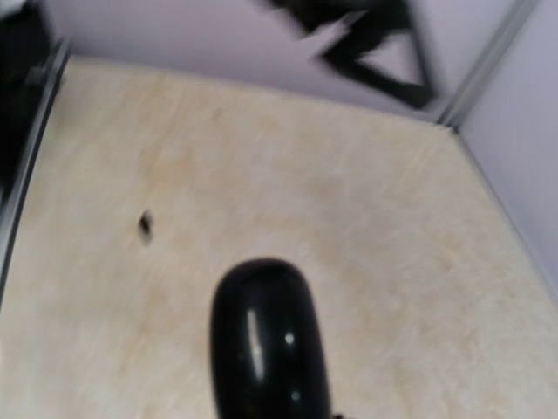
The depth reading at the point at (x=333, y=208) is 56.7cm.
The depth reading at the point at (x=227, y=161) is 56.2cm.
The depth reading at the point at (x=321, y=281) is 47.9cm.
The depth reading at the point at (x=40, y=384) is 31.4cm.
